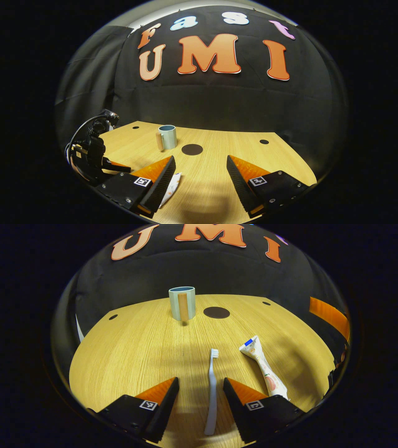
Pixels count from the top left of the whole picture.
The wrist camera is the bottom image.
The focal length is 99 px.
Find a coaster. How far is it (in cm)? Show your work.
Position in the image: (216, 313)
Opposite edges: (203, 313), (230, 313)
Size in the image = 230 - 203 = 27 px
Physical size ≈ 8.5 cm
Distance = focal length × physical size / size in the image = 99 × 8.5 / 27 = 31.2 cm
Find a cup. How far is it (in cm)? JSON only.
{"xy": [181, 303], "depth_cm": 20.3}
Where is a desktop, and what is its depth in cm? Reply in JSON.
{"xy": [124, 354], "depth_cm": 17.2}
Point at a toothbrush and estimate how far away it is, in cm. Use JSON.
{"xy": [212, 391], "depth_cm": 12.4}
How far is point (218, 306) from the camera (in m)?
0.341
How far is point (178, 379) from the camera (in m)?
0.136
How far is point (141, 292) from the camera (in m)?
0.394
